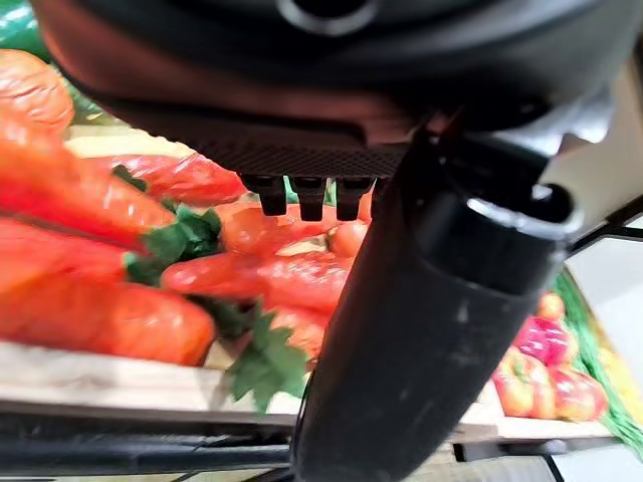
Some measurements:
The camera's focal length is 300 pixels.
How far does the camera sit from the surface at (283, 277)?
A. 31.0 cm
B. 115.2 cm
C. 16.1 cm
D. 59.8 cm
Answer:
C.
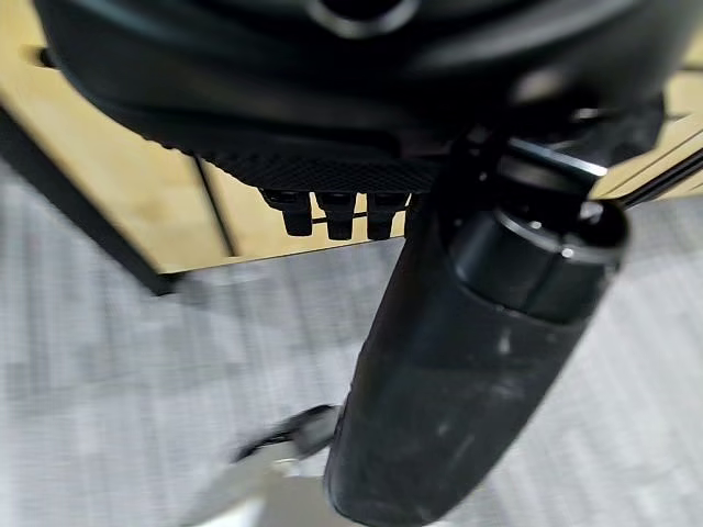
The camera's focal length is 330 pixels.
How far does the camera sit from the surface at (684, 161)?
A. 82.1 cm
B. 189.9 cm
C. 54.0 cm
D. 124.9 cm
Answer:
A.
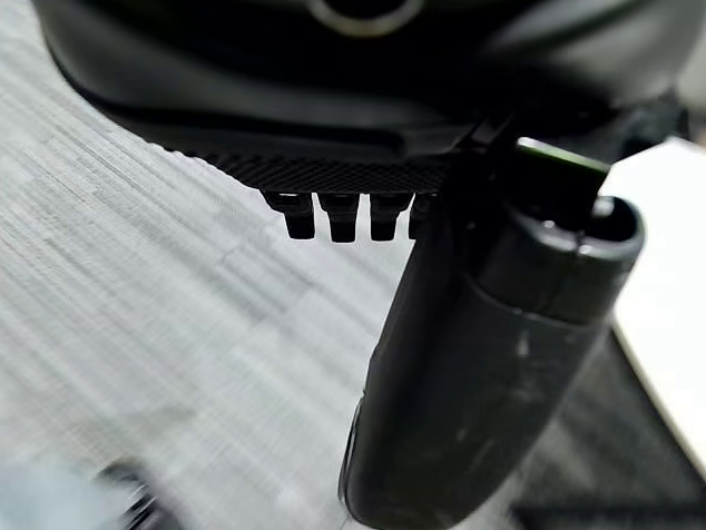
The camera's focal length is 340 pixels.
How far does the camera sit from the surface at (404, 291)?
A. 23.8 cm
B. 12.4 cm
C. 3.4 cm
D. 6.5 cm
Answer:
D.
